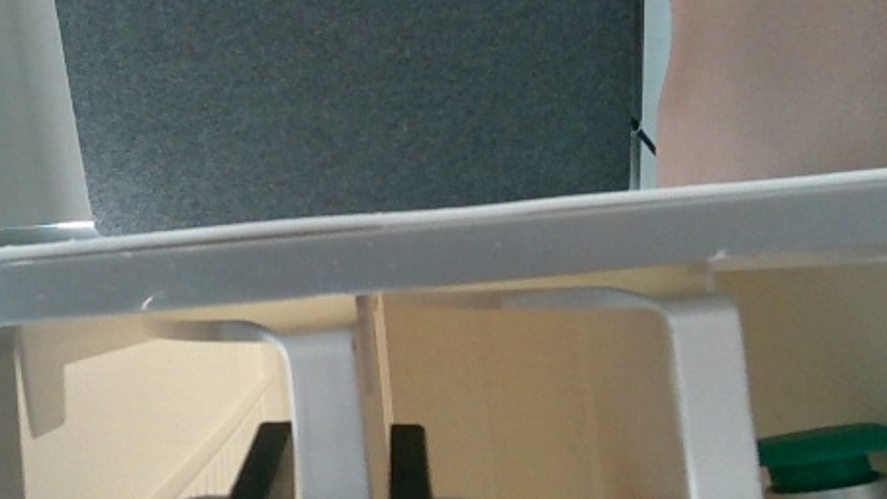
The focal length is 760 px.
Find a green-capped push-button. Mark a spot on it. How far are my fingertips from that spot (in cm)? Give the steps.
Where the fingertips would meet: at (336, 494), depth ≈ 16.4 cm
Green-capped push-button: at (823, 458), depth ≈ 18.4 cm
Forward = object depth - fingertip depth = 18.4 - 16.4 = 2.0 cm
Right of the fingertips ≈ 11.8 cm
Down from the fingertips ≈ -0.1 cm
Straight-line distance = √(forward² + right² + down²) = √(2.0² + 11.8² + (-0.1)²) = 12.0 cm
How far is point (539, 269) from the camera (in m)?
0.126
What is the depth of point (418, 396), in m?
0.213
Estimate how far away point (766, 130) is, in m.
0.413
